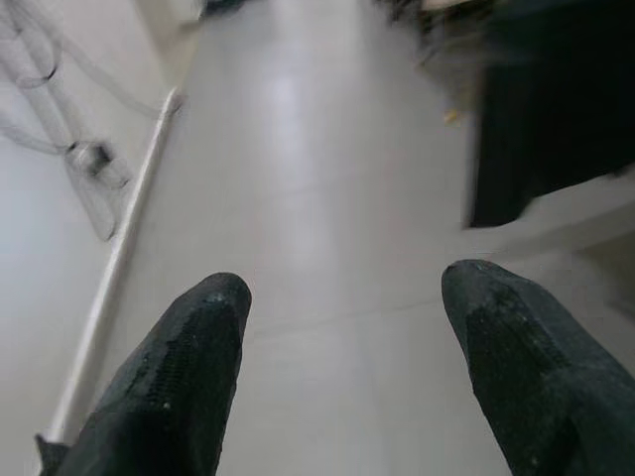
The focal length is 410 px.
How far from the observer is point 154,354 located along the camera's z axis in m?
0.066

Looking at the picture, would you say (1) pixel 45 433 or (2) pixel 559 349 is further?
(1) pixel 45 433

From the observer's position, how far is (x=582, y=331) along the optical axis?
6.7cm

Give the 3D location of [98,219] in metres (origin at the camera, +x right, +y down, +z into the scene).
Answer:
(-0.586, -0.045, 1.060)

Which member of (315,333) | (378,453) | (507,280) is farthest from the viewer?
(315,333)

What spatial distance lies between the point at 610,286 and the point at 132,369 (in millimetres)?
1054

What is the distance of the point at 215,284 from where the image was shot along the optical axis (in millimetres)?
90

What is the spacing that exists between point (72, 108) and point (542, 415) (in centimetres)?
121.9

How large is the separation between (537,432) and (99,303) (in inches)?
43.78

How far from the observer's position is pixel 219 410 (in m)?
0.076

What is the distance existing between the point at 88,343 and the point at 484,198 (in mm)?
940

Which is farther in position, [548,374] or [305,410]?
[305,410]

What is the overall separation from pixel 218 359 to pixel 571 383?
5.8 centimetres

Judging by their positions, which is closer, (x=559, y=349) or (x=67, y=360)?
(x=559, y=349)

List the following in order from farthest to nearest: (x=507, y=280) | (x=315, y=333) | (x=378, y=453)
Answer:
(x=315, y=333) → (x=378, y=453) → (x=507, y=280)

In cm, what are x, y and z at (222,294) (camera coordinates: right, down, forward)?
(-2.1, 1.2, 8.5)

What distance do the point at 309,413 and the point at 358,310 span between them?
0.835 feet

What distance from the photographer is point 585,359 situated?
0.197ft

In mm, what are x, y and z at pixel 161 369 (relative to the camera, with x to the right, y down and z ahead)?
(-25, 21, 63)

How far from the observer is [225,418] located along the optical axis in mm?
82

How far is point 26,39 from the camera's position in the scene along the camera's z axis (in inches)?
34.88

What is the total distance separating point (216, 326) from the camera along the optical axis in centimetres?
7.8

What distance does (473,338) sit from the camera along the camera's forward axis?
0.082 meters
